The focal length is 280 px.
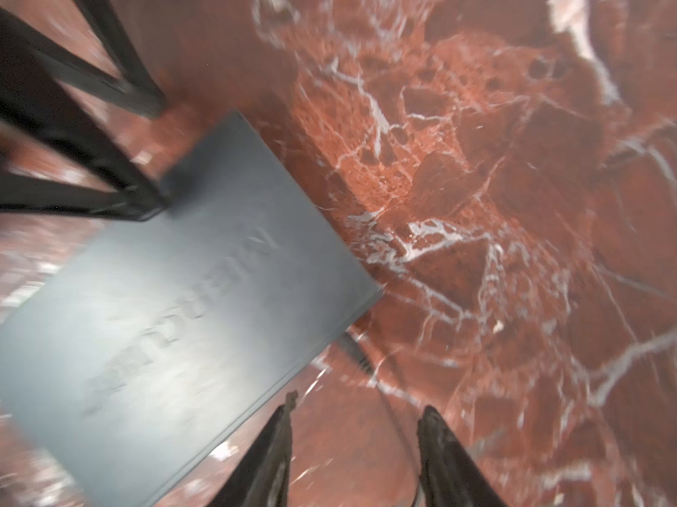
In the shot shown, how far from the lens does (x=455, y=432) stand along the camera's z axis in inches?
6.19

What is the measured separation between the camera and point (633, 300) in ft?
0.51

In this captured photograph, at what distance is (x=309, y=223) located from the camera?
12.9 centimetres

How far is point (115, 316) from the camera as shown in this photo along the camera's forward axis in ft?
0.43

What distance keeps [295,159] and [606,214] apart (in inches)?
6.89

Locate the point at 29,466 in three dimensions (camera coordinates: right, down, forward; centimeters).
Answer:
(-16.3, 10.6, 15.9)

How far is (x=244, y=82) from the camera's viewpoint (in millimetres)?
152

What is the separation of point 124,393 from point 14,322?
5.5 centimetres

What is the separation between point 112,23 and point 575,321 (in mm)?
257

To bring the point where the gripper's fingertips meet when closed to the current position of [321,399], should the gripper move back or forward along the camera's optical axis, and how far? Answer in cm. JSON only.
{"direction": "forward", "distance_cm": 6.3}

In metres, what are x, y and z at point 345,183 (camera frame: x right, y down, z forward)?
(0.004, -0.035, 0.153)

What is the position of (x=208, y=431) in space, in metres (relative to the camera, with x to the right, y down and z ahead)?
(-0.058, 0.075, 0.132)

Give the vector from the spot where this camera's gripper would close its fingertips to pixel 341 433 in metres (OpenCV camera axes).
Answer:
(-0.002, 0.042, 0.064)

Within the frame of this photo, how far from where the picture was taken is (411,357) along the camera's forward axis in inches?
6.14

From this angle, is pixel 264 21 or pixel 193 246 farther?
pixel 264 21

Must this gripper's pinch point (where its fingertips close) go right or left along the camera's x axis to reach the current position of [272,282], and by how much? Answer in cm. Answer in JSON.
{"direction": "left", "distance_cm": 3.3}

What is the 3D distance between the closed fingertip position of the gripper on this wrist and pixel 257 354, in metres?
0.06

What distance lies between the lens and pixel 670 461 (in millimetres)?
157

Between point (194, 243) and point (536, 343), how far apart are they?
0.18 m

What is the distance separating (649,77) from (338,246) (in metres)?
0.20

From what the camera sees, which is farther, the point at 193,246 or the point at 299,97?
the point at 299,97

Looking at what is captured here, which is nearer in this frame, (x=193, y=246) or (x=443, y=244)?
(x=193, y=246)

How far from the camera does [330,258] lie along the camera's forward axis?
12.9 cm

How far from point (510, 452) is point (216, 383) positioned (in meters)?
0.16

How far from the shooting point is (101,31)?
117 mm
